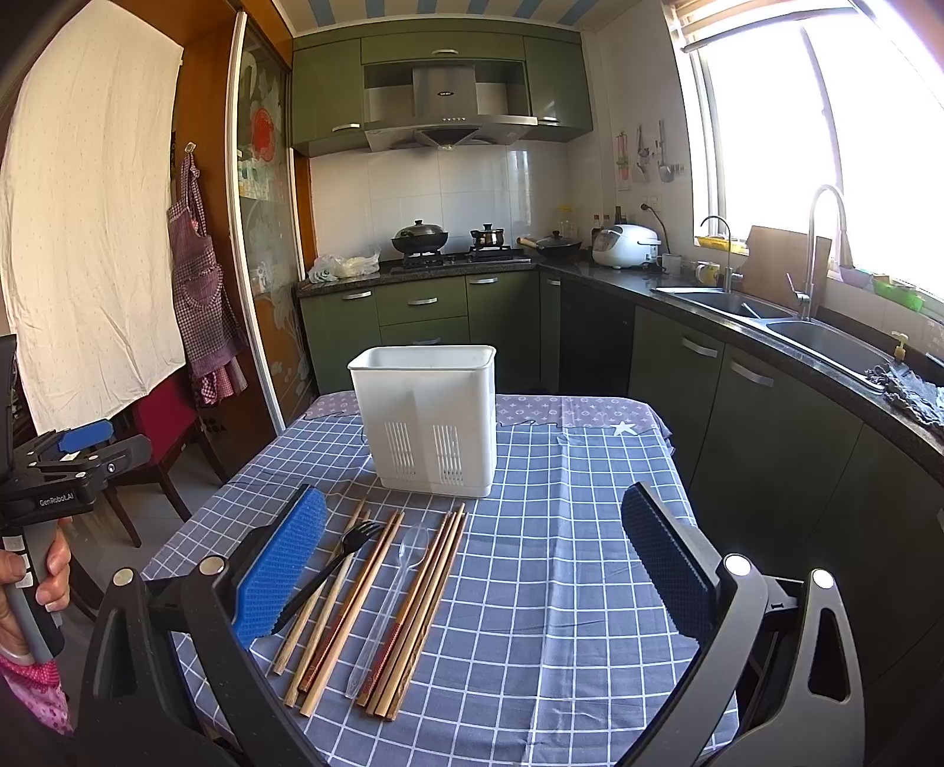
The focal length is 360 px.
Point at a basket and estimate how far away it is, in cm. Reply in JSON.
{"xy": [424, 400], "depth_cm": 34.8}
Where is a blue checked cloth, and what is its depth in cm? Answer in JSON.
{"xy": [555, 651], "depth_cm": 22.0}
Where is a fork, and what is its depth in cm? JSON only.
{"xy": [365, 531], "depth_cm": 35.2}
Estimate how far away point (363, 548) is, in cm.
33.4
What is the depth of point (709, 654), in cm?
4.0
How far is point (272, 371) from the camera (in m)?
1.359
